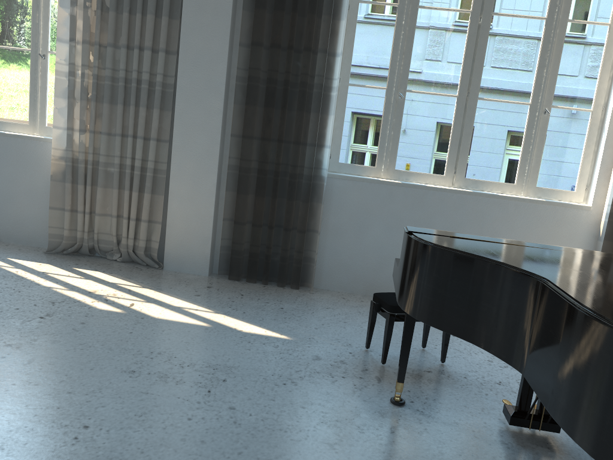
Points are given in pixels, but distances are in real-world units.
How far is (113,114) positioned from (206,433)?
298 cm

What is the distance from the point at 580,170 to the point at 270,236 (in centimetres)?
238

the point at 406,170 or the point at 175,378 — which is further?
the point at 406,170

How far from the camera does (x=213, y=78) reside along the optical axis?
397 centimetres

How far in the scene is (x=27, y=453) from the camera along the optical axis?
1.77m

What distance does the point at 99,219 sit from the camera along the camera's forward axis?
4277 mm

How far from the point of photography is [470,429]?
2284mm

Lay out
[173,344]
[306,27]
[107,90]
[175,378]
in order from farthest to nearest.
1. [107,90]
2. [306,27]
3. [173,344]
4. [175,378]

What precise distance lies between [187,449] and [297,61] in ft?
9.71

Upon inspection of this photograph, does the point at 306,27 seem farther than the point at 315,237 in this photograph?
No

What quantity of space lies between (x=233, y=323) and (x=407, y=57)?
2.35 metres

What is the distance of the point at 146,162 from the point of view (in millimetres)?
4194

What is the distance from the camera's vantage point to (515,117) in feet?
13.0

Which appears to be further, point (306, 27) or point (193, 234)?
point (193, 234)

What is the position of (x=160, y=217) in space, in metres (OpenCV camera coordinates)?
(-1.16, -0.15, 4.19)

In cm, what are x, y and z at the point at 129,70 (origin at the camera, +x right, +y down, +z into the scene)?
(-137, -128, 411)

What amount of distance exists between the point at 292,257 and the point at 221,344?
4.73 feet

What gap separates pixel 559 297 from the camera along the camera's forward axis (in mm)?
1386

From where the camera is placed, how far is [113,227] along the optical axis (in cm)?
425

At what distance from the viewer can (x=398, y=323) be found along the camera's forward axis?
3618 millimetres

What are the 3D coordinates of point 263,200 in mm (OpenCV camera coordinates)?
(-332, -278, 4055)

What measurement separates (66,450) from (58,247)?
9.30 feet

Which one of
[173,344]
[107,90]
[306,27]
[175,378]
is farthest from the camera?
[107,90]
